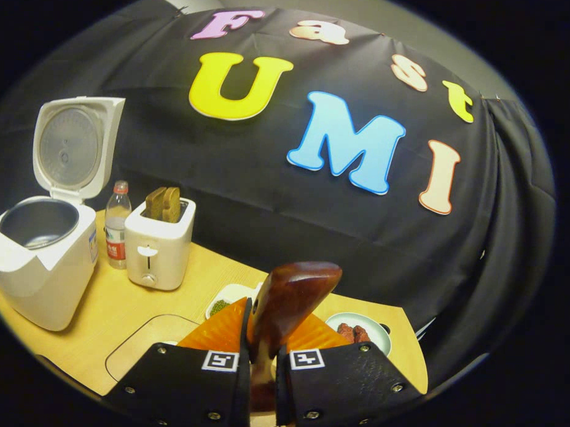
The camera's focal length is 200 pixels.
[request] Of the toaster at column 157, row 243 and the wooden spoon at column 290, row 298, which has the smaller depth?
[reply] The wooden spoon.
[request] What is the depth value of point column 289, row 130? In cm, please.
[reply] Roughly 54.3 centimetres.
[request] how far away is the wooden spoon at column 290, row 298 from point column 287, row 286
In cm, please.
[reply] Roughly 0.6 centimetres.
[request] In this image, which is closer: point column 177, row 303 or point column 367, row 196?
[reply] Point column 177, row 303.
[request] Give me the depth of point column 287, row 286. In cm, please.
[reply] Roughly 6.2 centimetres.
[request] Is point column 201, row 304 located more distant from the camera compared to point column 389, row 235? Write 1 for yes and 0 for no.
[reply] 0
